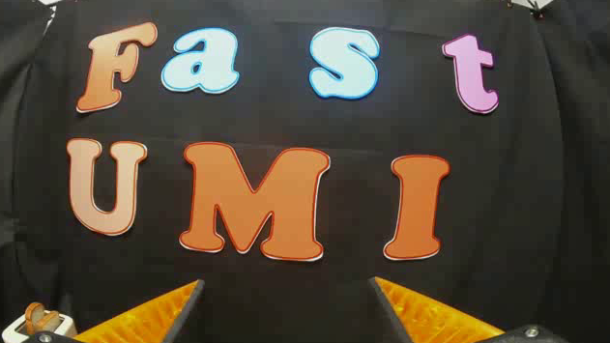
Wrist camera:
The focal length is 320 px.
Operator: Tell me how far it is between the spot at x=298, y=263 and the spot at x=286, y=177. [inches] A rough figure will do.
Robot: Around 9 inches.
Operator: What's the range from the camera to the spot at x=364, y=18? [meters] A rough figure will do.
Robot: Around 0.79 meters.
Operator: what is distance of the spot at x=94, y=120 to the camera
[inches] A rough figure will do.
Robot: Around 30 inches.
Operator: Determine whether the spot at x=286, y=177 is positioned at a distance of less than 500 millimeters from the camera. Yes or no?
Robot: No.
